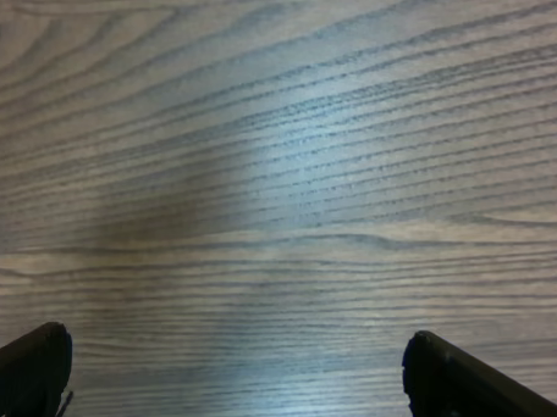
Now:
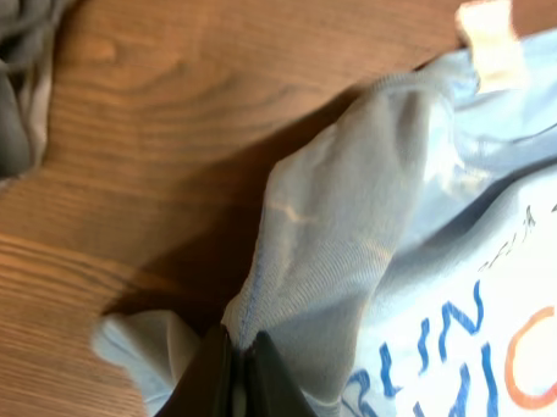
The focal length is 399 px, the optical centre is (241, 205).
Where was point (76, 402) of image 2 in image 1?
out of view
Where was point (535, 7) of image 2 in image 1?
out of view
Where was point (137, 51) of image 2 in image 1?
out of view
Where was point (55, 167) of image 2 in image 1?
out of view
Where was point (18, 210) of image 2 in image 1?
out of view
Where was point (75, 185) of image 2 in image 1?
out of view
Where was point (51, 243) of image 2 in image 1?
out of view
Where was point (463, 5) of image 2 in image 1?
out of view
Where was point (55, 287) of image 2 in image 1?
out of view
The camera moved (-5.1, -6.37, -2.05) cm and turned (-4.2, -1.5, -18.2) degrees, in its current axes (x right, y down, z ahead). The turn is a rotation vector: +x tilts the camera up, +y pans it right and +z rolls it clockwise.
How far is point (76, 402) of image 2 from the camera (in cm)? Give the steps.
Match in image 1: out of view, so can't triangulate
Depth by eye ≈ 24.8 cm
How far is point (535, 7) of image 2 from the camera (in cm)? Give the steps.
Match in image 1: out of view, so can't triangulate
Depth by eye ≈ 21.0 cm
